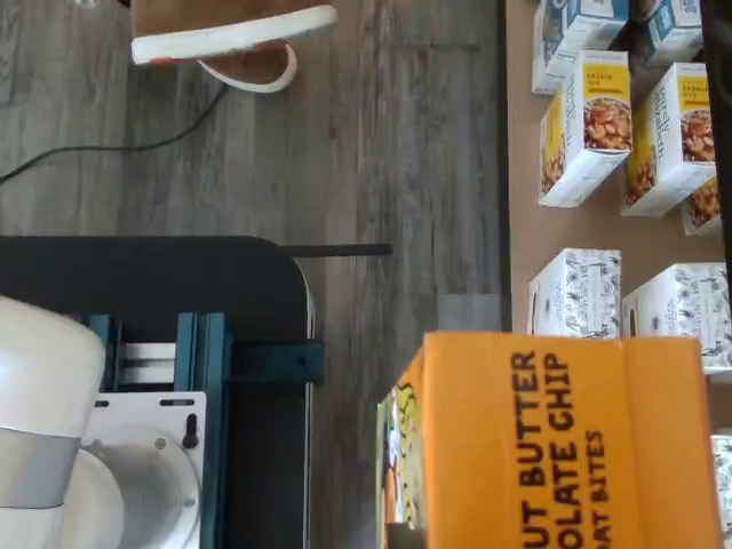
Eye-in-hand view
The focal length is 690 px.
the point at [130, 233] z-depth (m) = 1.081
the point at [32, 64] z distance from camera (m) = 1.147
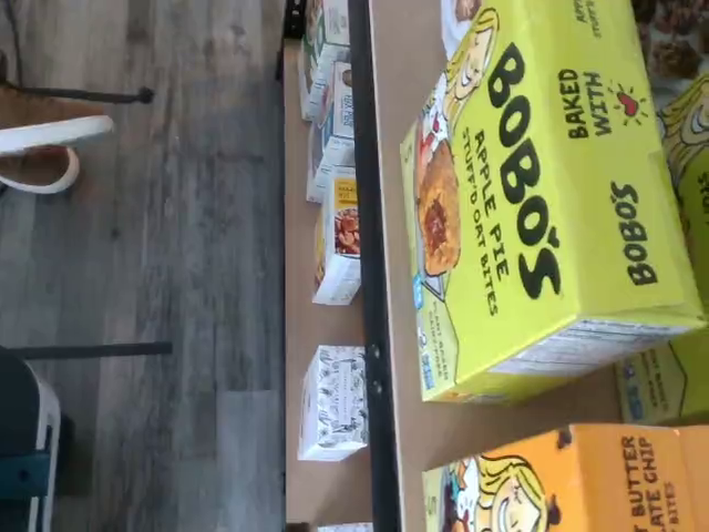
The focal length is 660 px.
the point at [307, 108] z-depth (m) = 1.108
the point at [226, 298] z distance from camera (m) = 1.098
